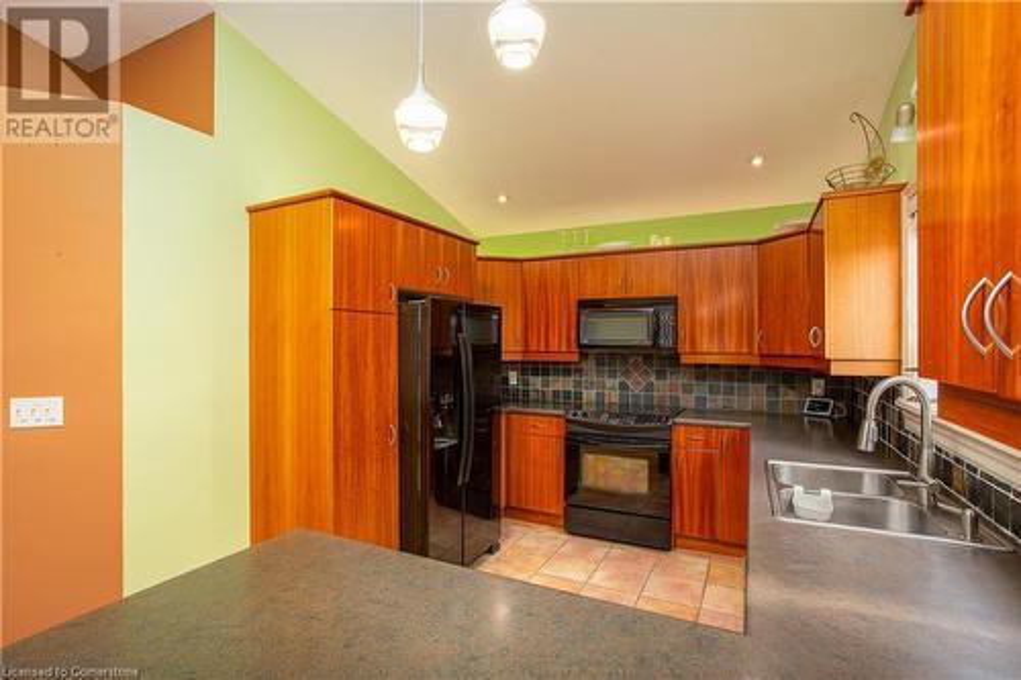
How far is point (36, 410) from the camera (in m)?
1.890
